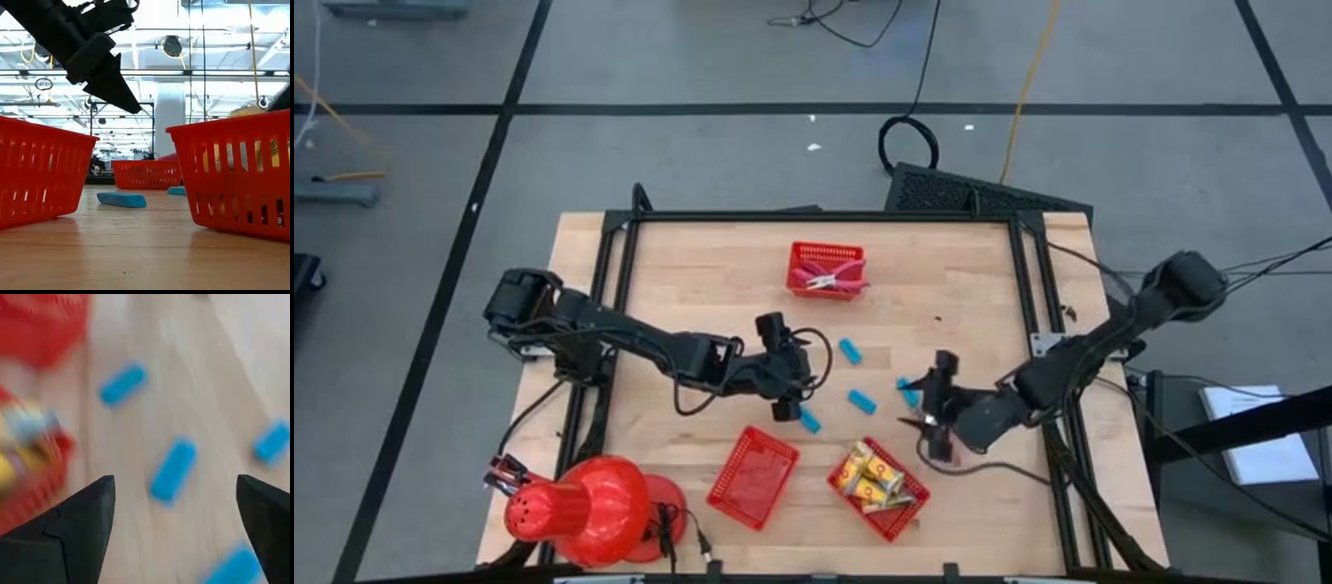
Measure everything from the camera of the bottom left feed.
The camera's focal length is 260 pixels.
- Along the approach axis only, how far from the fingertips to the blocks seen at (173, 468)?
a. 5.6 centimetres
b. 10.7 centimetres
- b
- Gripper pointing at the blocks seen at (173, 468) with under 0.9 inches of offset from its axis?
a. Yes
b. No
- b
